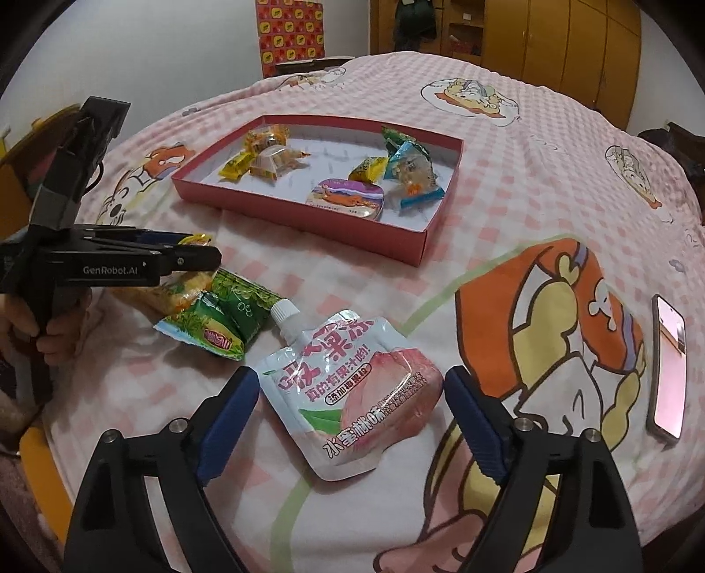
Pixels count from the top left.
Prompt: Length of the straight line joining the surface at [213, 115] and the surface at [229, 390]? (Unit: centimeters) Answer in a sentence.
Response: I'd say 62.9 cm.

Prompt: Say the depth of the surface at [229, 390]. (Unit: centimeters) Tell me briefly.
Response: Depth: 9.0 cm.

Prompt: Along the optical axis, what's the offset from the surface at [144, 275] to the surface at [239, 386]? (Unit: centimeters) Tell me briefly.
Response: Close to -2.4 cm.

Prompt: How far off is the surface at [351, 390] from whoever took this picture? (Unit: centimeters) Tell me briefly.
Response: About 10.8 cm from the camera.

